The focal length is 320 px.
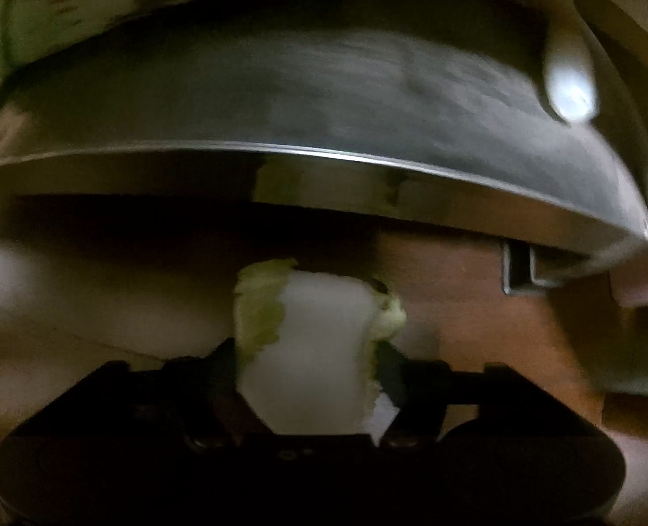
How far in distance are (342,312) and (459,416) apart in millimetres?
84

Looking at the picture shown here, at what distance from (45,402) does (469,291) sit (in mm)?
254

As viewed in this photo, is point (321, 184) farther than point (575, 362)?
No

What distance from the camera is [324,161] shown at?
0.062 metres

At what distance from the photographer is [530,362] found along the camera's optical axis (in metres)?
0.152

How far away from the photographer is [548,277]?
138mm

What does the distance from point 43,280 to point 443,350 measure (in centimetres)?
23.3

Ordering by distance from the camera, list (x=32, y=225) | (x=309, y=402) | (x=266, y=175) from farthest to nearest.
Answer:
(x=32, y=225) > (x=309, y=402) > (x=266, y=175)

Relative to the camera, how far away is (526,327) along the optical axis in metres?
0.156

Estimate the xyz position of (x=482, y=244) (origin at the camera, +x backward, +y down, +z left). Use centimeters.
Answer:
(-16.4, -1.1, -8.7)

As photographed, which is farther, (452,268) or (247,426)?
(452,268)

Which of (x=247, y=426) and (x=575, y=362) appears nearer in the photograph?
(x=247, y=426)

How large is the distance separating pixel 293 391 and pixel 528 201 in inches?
4.21

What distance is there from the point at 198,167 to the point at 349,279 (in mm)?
85

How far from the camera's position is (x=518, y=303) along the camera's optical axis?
158mm

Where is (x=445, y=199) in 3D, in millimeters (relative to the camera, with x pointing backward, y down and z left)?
(-71, -15, -28)

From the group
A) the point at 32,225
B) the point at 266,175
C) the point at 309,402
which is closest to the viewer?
the point at 266,175

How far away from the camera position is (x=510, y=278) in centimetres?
16.0

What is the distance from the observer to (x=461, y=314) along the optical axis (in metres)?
0.155

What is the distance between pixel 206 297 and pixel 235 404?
53 mm

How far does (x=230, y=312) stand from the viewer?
0.148 meters

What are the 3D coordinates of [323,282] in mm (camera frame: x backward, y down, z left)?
(-134, 8, 0)

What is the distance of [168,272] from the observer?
0.150 meters
